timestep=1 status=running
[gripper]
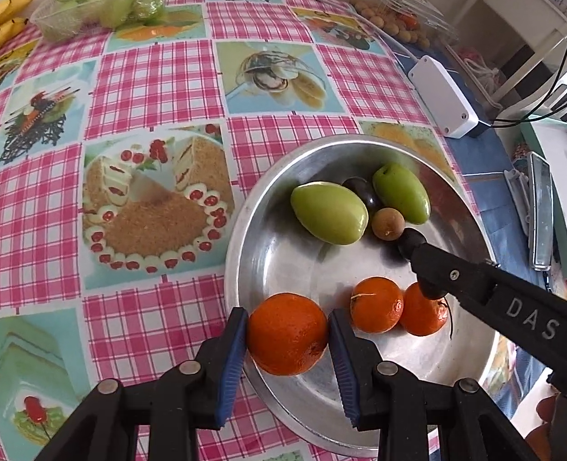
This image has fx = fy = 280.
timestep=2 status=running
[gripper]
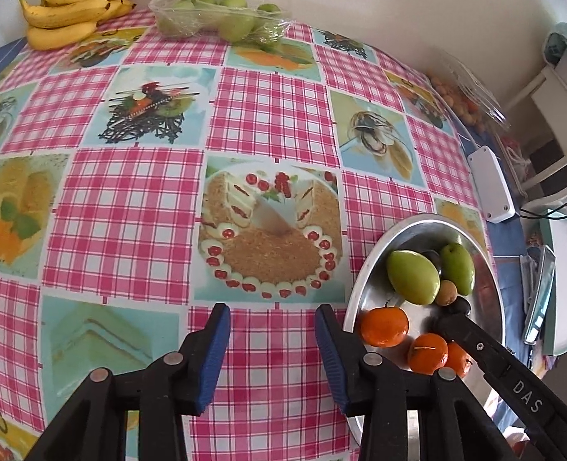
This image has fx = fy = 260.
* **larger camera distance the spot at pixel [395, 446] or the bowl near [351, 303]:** The bowl near [351, 303].
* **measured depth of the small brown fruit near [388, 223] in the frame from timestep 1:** 193 mm.
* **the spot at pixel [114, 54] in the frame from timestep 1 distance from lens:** 209 mm.
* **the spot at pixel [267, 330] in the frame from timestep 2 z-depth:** 165 mm.
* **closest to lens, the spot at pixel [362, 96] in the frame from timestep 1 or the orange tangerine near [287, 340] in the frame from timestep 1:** The orange tangerine near [287, 340] in the frame from timestep 1.
